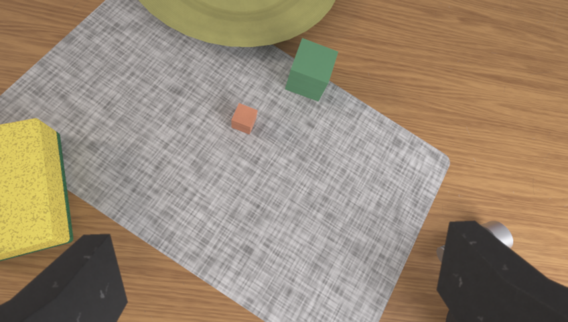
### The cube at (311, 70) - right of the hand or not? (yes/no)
Yes

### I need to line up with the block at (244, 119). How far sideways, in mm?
Left 33 millimeters

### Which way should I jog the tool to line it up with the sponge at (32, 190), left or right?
Left

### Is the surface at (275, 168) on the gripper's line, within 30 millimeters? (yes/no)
No

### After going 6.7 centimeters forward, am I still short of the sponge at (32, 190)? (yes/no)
Yes

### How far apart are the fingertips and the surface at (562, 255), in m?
About 0.411 meters

